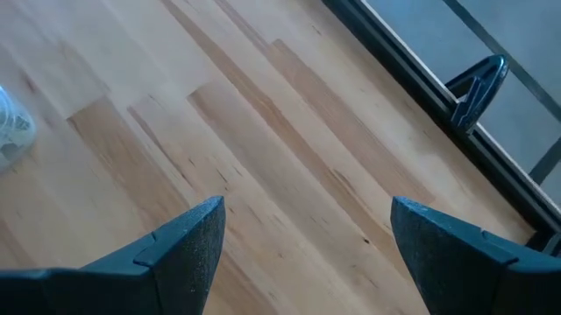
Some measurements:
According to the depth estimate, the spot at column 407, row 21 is 1420 millimeters from the camera.
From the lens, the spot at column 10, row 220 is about 218 millimeters away.
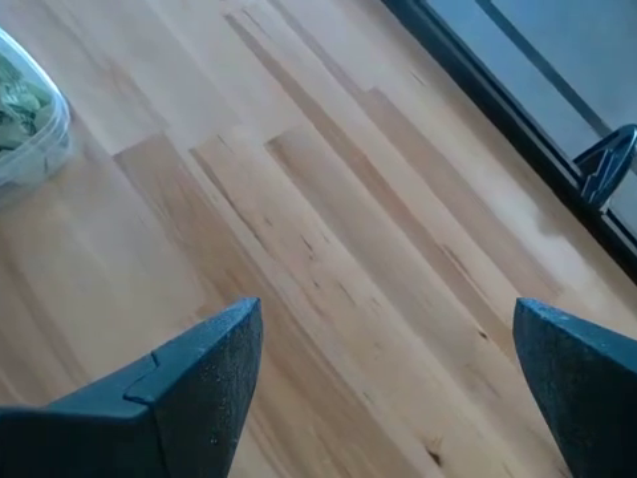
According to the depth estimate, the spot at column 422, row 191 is 333 millimeters from the camera.
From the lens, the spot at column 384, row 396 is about 276 millimeters away.
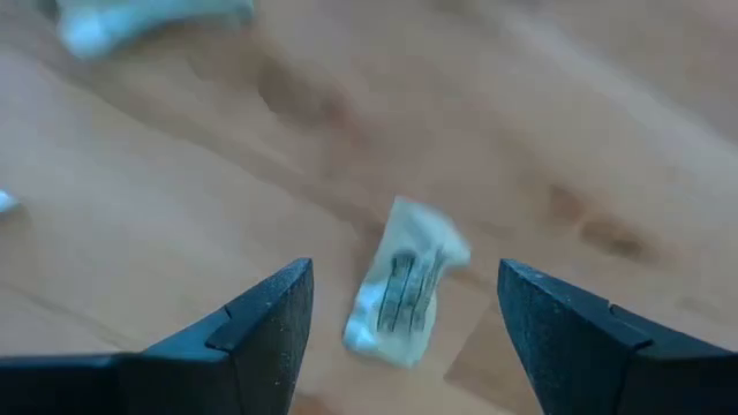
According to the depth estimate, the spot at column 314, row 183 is 137 millimeters from the camera.
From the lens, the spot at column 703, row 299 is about 146 millimeters away.
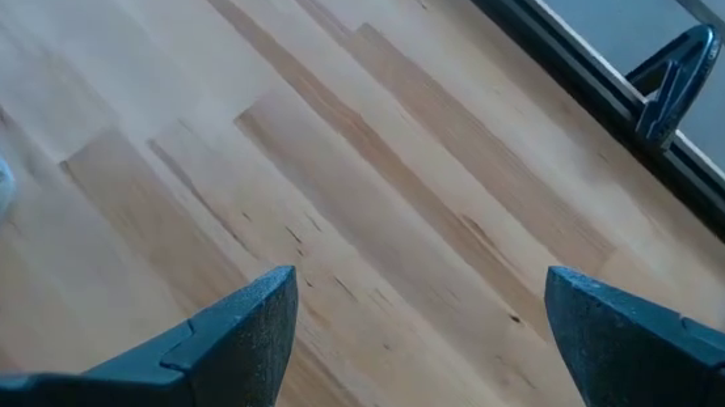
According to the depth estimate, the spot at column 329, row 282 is 251 millimeters from the camera.
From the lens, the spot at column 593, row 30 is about 1334 millimeters away.
